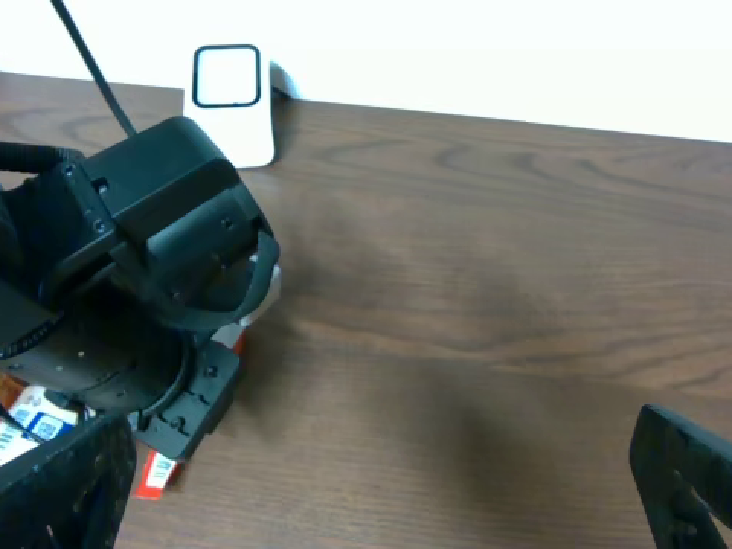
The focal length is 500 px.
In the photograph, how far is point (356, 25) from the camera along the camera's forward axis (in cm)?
54.6

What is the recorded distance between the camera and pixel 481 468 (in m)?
0.352

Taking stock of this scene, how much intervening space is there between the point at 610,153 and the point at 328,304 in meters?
0.385

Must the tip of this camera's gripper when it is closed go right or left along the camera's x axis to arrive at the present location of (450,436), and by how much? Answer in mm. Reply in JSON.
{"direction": "right", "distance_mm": 61}

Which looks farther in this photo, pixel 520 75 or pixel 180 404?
pixel 520 75

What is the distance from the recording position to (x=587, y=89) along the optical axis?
563 millimetres

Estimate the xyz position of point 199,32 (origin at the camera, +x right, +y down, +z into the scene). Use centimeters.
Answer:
(-19.6, -28.4, 58.0)

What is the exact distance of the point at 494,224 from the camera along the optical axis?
0.499 metres

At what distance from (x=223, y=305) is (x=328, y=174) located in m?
0.331

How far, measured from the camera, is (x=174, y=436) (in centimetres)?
26.9

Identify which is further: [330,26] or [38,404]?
[330,26]

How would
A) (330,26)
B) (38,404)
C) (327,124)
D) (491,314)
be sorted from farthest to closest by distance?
(327,124) → (330,26) → (491,314) → (38,404)

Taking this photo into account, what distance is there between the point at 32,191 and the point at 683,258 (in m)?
0.523

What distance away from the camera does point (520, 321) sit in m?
0.429

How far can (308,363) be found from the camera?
40.2 cm

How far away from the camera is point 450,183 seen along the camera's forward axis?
21.04 inches

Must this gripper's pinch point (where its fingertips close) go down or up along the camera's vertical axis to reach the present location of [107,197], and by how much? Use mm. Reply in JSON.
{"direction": "up", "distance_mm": 63}

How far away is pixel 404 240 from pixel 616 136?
1.040 ft

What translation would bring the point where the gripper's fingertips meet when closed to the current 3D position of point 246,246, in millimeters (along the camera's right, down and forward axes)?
(-55, -47, 128)

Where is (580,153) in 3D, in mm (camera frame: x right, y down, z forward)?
(251, -142, 571)

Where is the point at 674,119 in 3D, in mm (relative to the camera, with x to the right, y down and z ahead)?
(368, -184, 577)

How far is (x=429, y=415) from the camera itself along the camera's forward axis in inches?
14.83

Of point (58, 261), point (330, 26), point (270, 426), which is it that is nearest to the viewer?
point (58, 261)

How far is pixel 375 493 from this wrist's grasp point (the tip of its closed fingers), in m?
0.273

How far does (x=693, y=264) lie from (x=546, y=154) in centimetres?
19.4

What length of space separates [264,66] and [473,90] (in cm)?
24.4

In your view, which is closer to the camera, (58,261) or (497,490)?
(58,261)
